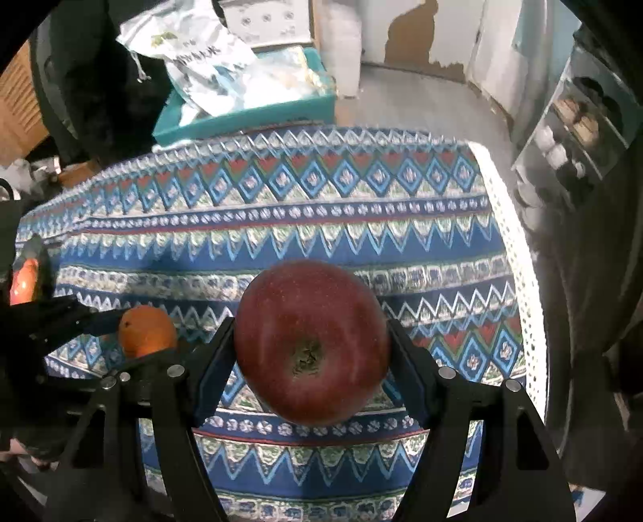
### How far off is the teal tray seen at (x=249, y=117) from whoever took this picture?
14.6 in, roughly.

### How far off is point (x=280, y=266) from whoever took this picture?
4.1 in, roughly.

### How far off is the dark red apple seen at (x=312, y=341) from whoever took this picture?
3.3 in, roughly.

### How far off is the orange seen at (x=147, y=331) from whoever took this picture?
5.4 in, roughly.

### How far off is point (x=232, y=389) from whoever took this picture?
7.2 in, roughly.

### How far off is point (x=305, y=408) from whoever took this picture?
3.2 in, roughly.

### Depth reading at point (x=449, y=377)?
I'd say 2.7 in.

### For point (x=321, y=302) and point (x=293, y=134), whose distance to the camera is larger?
The more distant is point (x=293, y=134).

